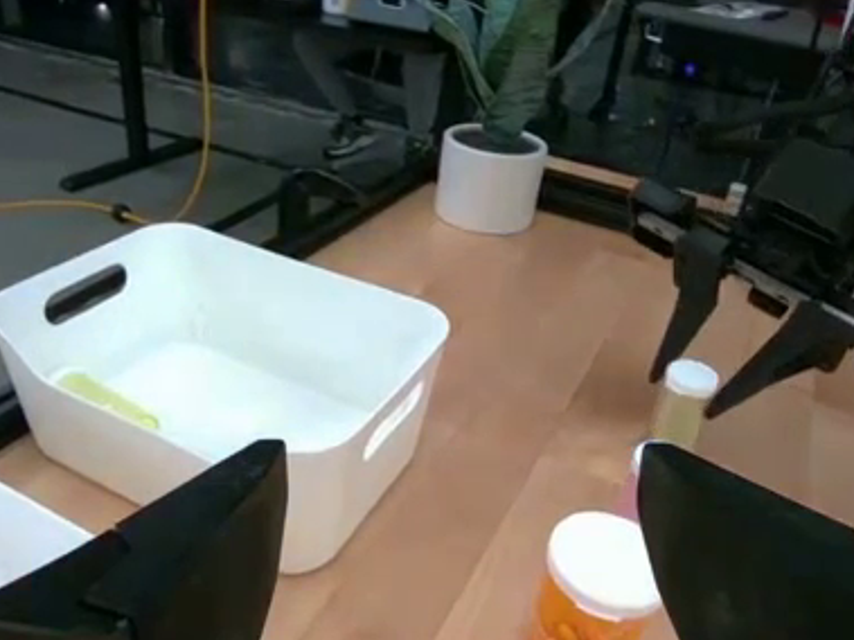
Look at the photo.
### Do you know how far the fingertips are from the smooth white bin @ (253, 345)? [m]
0.347 m

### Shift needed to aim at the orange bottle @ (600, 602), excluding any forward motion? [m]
right: 0.058 m and down: 0.108 m

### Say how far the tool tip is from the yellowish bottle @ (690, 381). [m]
0.303 m

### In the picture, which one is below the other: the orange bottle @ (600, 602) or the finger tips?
the orange bottle @ (600, 602)

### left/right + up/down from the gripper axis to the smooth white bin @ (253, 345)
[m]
left: 0.099 m and down: 0.090 m

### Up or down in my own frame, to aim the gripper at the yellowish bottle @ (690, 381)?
down

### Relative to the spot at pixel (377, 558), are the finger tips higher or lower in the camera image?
higher

